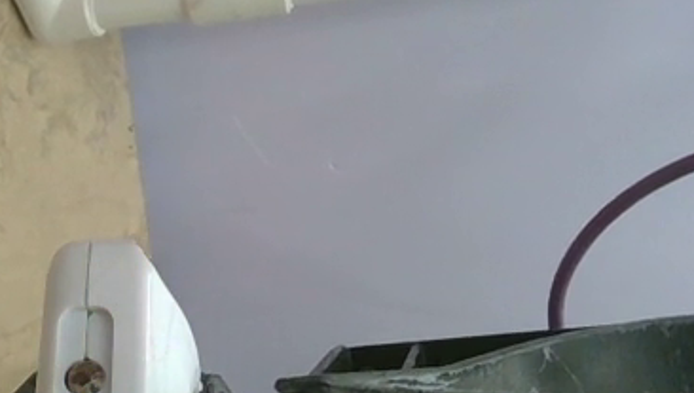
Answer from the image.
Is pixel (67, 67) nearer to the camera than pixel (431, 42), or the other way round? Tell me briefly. Pixel (67, 67) is closer to the camera.
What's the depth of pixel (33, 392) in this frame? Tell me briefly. Approximately 11.9 centimetres.
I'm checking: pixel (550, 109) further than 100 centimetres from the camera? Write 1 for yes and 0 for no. 0
